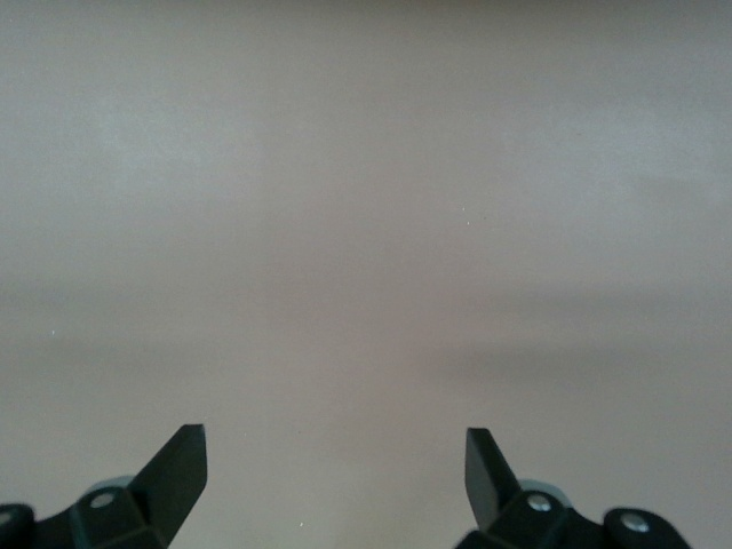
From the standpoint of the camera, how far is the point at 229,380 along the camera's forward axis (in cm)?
58.7

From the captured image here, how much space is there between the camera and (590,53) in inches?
20.34

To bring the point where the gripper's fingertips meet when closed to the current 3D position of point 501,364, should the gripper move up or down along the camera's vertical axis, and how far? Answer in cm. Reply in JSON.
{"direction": "down", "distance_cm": 5.6}

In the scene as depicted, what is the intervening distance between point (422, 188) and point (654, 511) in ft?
1.821

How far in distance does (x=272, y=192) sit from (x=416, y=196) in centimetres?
17.8

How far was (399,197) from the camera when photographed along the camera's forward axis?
547 mm

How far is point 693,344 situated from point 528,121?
365 millimetres

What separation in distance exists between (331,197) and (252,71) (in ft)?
0.570

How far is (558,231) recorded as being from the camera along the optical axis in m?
0.552

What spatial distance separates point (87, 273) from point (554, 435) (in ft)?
2.134

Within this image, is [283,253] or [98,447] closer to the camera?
[283,253]

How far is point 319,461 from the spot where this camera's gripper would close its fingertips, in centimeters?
48.7

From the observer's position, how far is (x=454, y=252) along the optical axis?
55.7 cm

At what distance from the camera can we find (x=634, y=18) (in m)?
0.510

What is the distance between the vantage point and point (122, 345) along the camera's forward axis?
0.578 meters

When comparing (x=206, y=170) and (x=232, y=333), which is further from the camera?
(x=232, y=333)

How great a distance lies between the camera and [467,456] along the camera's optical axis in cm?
15.2

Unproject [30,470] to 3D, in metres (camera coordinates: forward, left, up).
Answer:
(0.608, 0.469, -0.269)

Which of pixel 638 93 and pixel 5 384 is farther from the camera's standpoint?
pixel 5 384

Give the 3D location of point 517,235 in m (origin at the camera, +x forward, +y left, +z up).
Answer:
(0.553, -0.186, 0.052)

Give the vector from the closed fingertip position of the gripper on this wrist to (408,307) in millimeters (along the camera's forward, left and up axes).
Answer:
(406, -62, 20)

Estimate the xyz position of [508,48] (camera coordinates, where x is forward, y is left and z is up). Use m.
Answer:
(0.517, -0.164, 0.268)

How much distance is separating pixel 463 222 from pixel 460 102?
0.470ft

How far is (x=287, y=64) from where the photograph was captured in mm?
521

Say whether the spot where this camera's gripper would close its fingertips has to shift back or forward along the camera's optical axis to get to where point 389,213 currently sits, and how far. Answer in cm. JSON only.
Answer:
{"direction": "forward", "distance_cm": 38.6}
